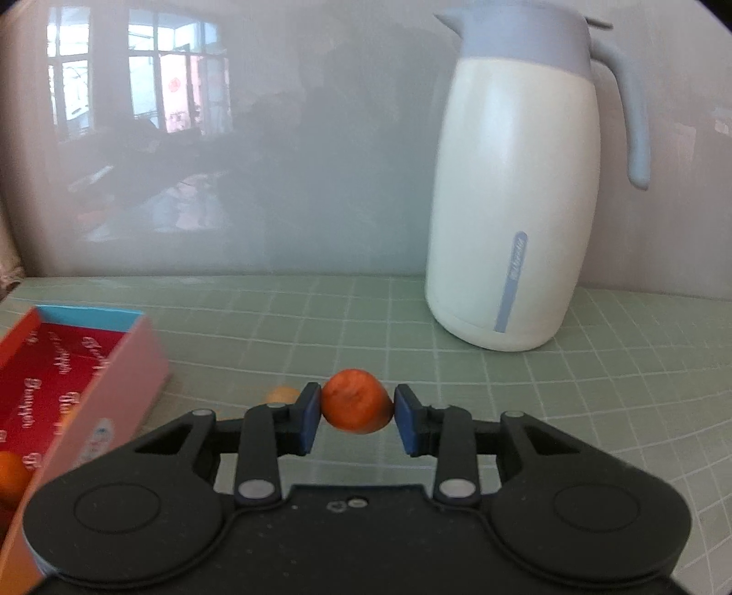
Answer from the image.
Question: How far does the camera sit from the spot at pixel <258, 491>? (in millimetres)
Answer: 56 mm.

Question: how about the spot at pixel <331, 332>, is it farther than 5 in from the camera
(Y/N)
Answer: Y.

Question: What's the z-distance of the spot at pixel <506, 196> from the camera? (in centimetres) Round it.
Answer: 19 cm.

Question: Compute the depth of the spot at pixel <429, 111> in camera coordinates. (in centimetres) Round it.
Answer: 28 cm.

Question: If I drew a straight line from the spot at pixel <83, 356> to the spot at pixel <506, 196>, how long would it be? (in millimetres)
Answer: 372 mm.

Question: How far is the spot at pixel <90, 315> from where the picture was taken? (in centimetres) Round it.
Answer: 22 cm.

